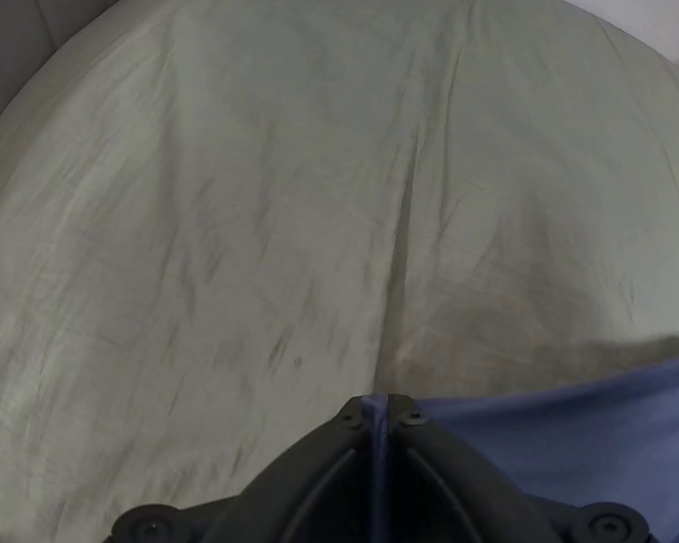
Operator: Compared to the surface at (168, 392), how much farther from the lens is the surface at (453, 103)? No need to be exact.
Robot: 80 mm
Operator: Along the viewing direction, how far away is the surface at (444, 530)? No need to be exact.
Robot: 58 mm
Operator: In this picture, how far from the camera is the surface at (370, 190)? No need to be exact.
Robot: 185 mm
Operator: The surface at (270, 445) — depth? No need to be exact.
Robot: 133 mm
